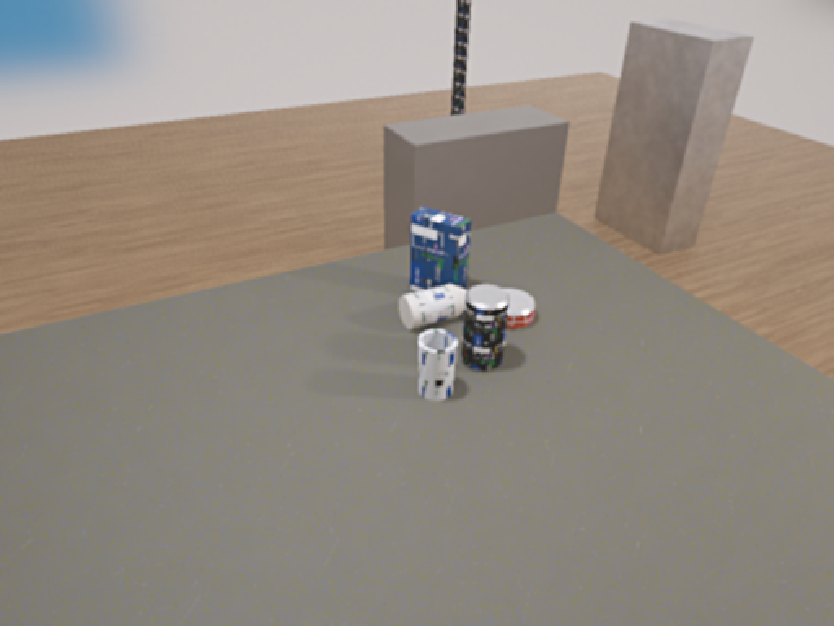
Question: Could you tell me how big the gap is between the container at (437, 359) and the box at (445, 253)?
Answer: 21.5 cm

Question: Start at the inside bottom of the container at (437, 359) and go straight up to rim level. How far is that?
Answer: 8.7 cm

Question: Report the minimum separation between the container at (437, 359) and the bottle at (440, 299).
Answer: 11.7 cm

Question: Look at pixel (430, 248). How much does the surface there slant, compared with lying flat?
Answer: 90°

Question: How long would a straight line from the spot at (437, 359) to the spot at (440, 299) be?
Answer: 20.2 cm

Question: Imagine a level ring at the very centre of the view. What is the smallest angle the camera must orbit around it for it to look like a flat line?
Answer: 33°

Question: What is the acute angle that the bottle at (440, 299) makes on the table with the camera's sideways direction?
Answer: 27°

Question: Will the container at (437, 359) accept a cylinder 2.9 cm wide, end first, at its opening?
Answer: Yes

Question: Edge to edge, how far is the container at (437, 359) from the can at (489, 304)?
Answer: 4.5 cm

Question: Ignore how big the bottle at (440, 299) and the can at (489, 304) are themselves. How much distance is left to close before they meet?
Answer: 7.3 cm

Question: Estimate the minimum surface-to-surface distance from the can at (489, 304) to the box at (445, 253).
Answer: 13.4 cm

